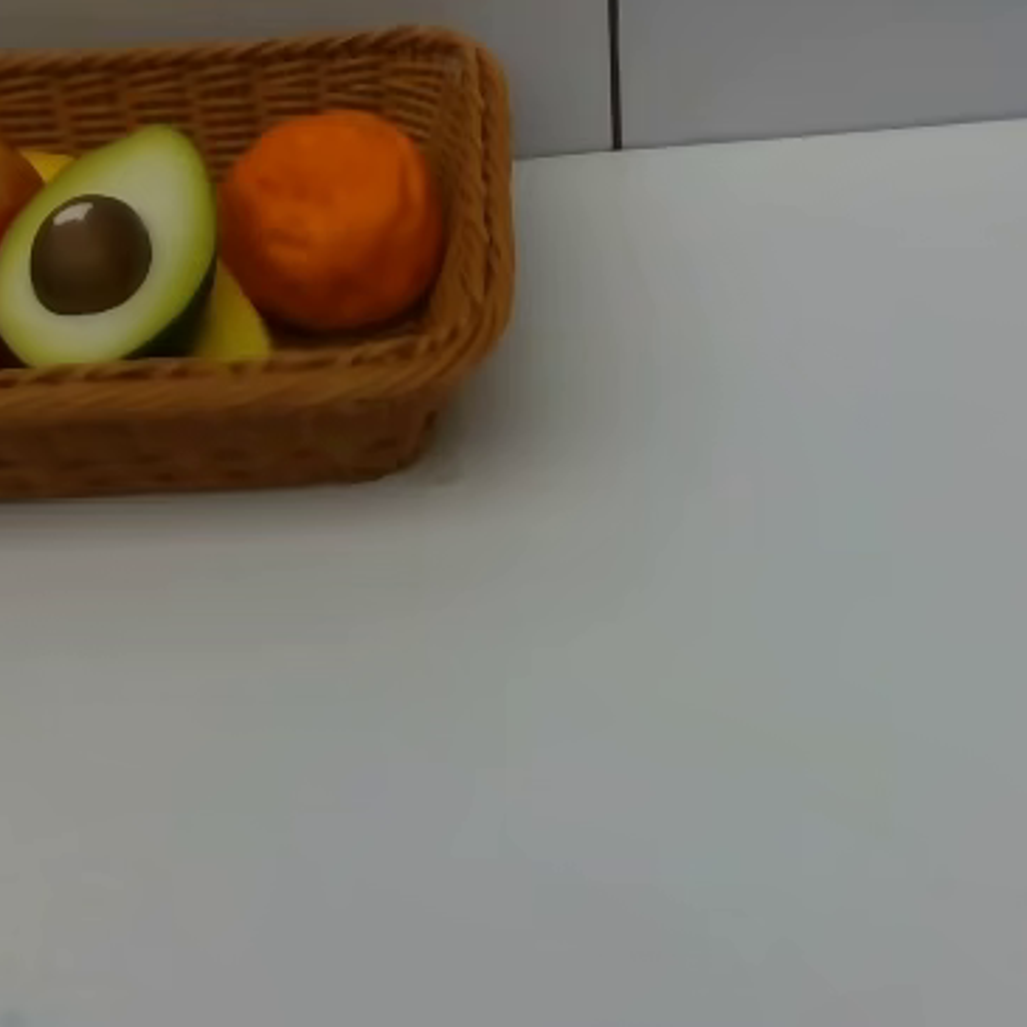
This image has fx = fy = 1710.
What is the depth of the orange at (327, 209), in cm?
56.7
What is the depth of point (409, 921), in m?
0.446
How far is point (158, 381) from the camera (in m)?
0.497
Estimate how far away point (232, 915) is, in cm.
44.9
